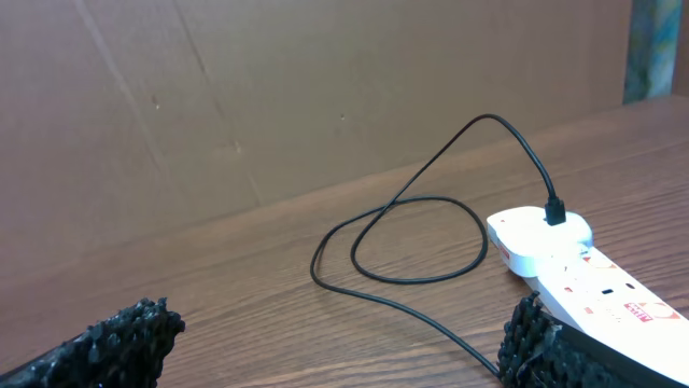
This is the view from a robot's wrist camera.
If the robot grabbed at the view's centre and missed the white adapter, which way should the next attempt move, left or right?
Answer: right
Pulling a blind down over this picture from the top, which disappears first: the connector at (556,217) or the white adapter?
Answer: the connector
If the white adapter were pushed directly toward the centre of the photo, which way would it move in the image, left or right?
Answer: left
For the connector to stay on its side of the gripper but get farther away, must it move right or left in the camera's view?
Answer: right
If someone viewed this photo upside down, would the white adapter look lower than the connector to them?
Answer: no
